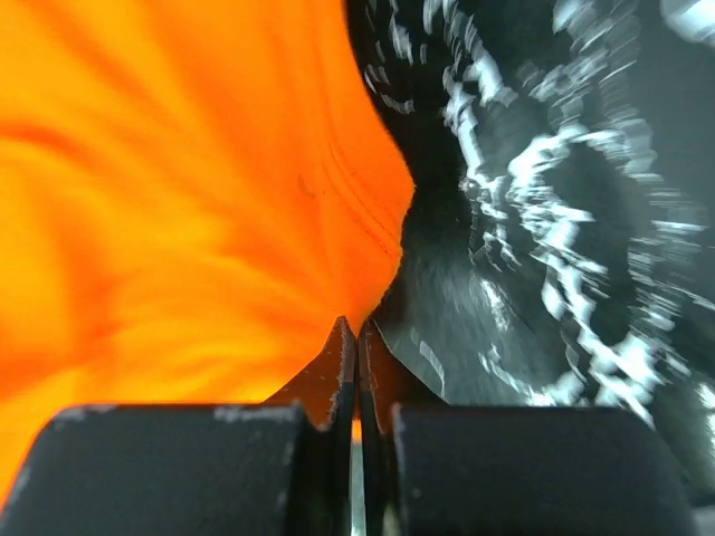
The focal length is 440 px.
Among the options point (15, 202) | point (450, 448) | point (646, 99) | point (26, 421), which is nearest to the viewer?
point (450, 448)

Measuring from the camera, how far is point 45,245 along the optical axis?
204 millimetres

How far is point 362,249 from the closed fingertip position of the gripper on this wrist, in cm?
4.7

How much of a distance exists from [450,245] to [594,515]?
18.2 centimetres

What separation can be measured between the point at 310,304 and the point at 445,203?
0.078m

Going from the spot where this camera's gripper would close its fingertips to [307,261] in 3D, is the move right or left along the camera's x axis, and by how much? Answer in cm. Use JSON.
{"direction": "left", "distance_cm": 2.3}

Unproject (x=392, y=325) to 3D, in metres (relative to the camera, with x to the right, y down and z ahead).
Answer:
(0.016, 0.027, 0.227)

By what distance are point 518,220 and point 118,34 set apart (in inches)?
7.25

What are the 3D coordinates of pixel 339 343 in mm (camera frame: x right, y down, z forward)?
(-6, 19, 119)

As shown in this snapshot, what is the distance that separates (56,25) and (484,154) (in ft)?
0.601

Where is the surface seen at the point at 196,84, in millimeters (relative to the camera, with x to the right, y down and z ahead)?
(-67, -76, 176)

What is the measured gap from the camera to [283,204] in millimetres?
192

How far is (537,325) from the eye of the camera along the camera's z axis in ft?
0.709

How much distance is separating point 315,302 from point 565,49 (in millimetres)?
147

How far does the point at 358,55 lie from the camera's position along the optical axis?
18.2 centimetres

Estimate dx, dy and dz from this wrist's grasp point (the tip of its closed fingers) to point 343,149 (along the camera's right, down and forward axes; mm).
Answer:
(-6, -70, 30)

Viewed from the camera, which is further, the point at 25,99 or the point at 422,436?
the point at 25,99

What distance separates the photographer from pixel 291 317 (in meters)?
0.207

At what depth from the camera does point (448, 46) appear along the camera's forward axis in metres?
0.176

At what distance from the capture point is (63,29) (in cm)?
17.4

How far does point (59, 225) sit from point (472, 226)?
0.192 metres

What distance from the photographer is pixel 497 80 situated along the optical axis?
0.178 m

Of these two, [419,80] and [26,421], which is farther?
[26,421]

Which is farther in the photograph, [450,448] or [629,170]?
[629,170]

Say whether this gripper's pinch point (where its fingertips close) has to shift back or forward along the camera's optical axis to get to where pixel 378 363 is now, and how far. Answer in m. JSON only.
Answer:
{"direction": "back", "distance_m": 0.047}

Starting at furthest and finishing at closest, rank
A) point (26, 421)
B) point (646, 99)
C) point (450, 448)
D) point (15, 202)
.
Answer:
point (26, 421), point (15, 202), point (646, 99), point (450, 448)

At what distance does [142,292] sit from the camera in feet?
0.696
